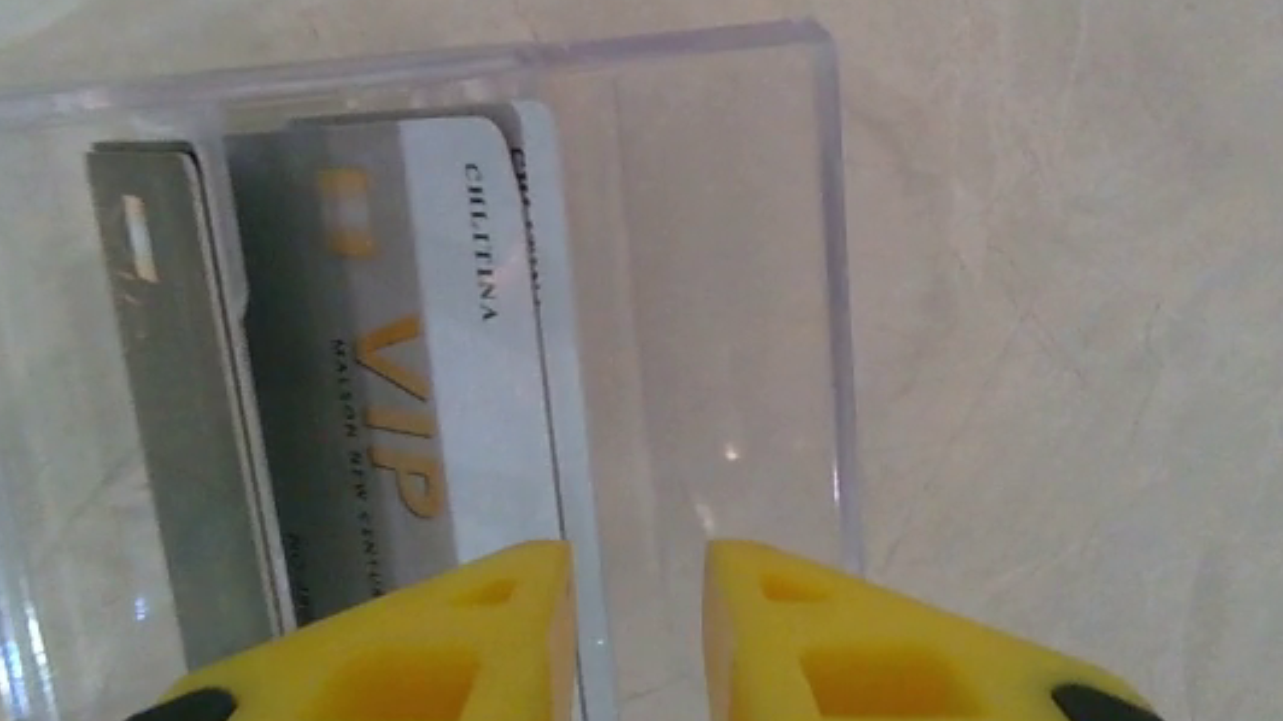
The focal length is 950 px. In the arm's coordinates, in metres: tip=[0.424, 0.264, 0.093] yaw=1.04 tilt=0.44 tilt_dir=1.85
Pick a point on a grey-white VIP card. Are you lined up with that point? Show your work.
Grey-white VIP card: at (384, 353)
Spot straight below the gripper: (591, 518)
Gap right in the picture ≈ -0.021 m
Gap up in the picture ≈ 0.018 m
Picture right, in the arm's axes = (cos(yaw), sin(yaw)) = (cos(1.04), sin(1.04)) = (0.506, 0.862)
Picture up, in the arm's axes = (-sin(yaw), cos(yaw)) = (-0.862, 0.506)
Move = gap right × picture right + gap up × picture up = -0.021 × (0.506, 0.862) + 0.018 × (-0.862, 0.506) = (-0.026, -0.009) m
Goal = tip + move = (0.424, 0.264) + (-0.026, -0.009) = (0.398, 0.255) m
Distance to move = √((-0.026)² + (-0.009)²) = 0.028 m
Lined up (within 0.02 m)? 0.028 ≥ 0.02, so no
